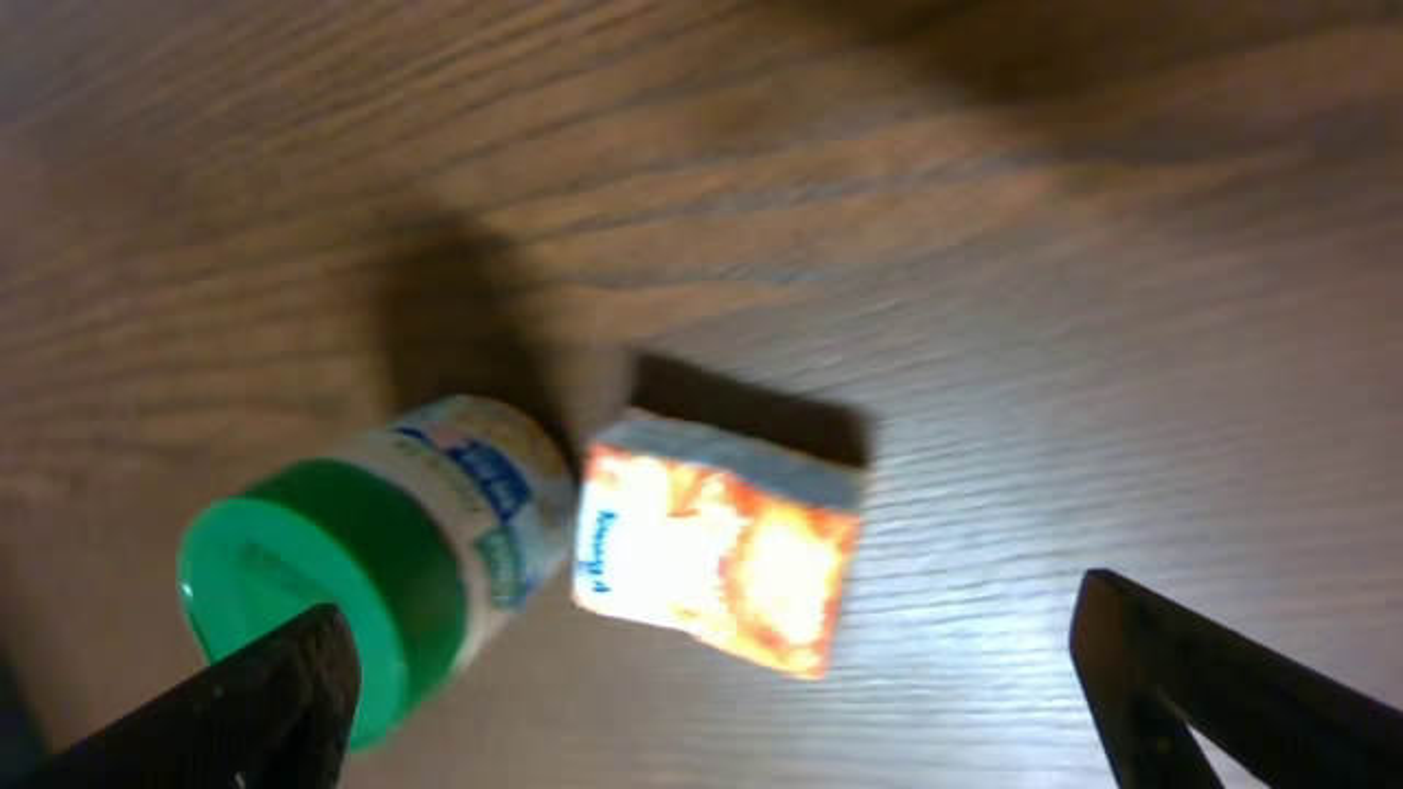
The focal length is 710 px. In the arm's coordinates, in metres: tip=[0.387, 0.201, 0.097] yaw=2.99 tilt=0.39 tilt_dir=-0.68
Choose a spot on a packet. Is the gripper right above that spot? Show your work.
Packet: pixel (717, 513)
Where the gripper would land: (827, 435)
Gap right in the picture ≈ -0.021 m
Gap up in the picture ≈ -0.013 m
Picture right, in the arm's axes = (cos(yaw), sin(yaw)) = (cos(2.99), sin(2.99)) = (-0.989, 0.151)
Picture up, in the arm's axes = (-sin(yaw), cos(yaw)) = (-0.151, -0.989)
Move = gap right × picture right + gap up × picture up = -0.021 × (-0.989, 0.151) + (-0.013) × (-0.151, -0.989) = (0.023, 0.010) m
New position = tip + move = (0.387, 0.201) + (0.023, 0.010) = (0.410, 0.211) m
Distance to move = √(0.023² + 0.010²) = 0.025 m
Lined up (within 0.02 m)? 0.025 ≥ 0.02, so no
